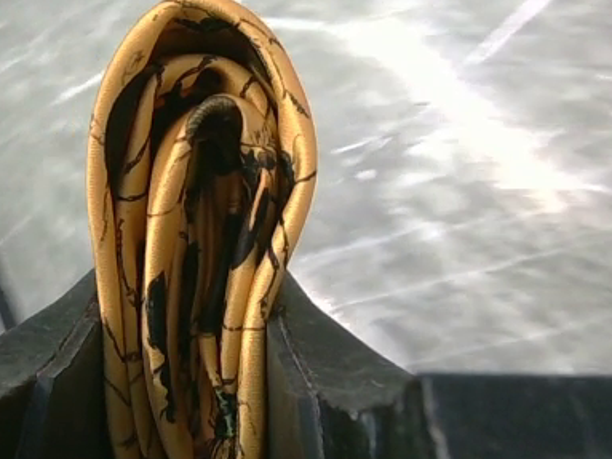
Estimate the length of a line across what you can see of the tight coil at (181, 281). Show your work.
Actual size ≈ 2.9 cm
Edge pixels: (96, 281), (282, 281)
Size in the image = 282 − 96 = 186 px
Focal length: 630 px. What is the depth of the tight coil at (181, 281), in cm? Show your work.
Depth = focal length × actual size / size in the image = 630 × 2.9 / 186 = 9.8 cm
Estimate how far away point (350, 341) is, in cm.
9.0
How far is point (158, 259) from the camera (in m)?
0.098
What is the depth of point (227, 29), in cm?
10.3
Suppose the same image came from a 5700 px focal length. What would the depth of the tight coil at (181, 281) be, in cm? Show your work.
Depth = focal length × actual size / size in the image = 5700 × 2.9 / 186 = 88.9 cm
